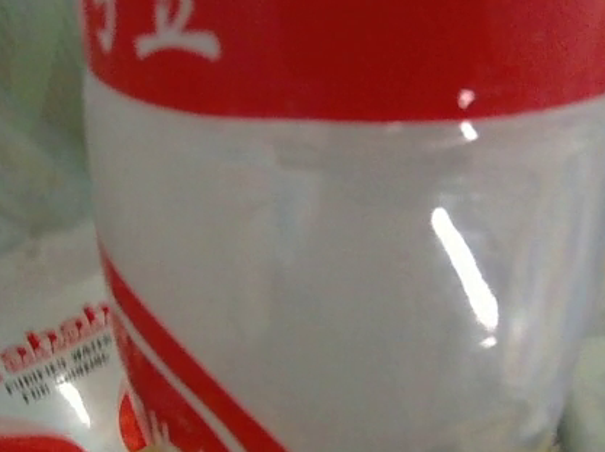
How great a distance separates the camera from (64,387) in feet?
0.42

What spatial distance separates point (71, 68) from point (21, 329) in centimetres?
9.7

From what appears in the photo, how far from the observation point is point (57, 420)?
128 mm

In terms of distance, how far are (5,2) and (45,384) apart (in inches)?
4.27

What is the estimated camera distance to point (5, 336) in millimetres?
125

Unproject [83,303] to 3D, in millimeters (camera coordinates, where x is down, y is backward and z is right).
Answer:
(18, -132, -50)

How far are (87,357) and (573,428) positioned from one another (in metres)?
0.13

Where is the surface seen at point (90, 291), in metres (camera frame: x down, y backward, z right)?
(0.015, -0.133, -0.049)

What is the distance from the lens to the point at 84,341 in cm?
13.0

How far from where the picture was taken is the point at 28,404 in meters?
0.13

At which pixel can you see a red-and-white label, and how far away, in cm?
(15, 384), 12.5 cm

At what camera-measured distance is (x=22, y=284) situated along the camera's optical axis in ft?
0.43

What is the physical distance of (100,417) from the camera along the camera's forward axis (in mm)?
132

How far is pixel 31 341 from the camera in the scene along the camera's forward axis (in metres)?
0.13
